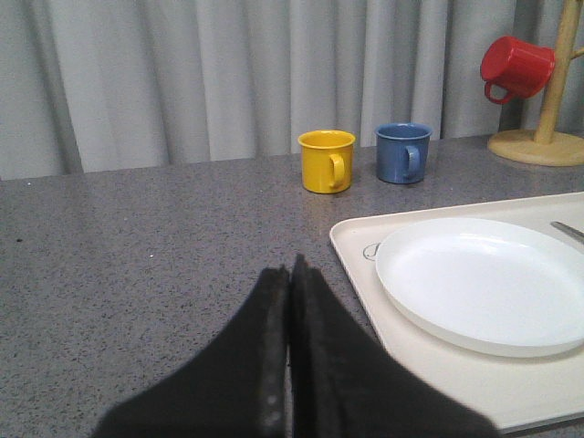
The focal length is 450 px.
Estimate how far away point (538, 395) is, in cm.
28.7
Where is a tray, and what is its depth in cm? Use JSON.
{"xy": [522, 392], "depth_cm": 29.0}
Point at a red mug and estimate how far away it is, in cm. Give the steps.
Position in the image: (517, 66)
Endpoints: (482, 63), (546, 82)
Size in pixels = √((546 − 482)² + (82 − 63)²) = 67 px
Real size ≈ 9.0 cm
Depth = focal length × real size ÷ size in pixels = 450 × 9.0 ÷ 67 = 60.4 cm
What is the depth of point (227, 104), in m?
0.703
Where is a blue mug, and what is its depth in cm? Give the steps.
Position in the image: (402, 141)
Endpoints: (376, 153), (427, 152)
Size in pixels = √((427 − 376)² + (153 − 152)²) = 51 px
Real size ≈ 6.6 cm
Depth = focal length × real size ÷ size in pixels = 450 × 6.6 ÷ 51 = 58.2 cm
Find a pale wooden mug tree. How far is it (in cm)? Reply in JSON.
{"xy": [544, 146], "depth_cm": 69.4}
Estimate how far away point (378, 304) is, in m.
0.377
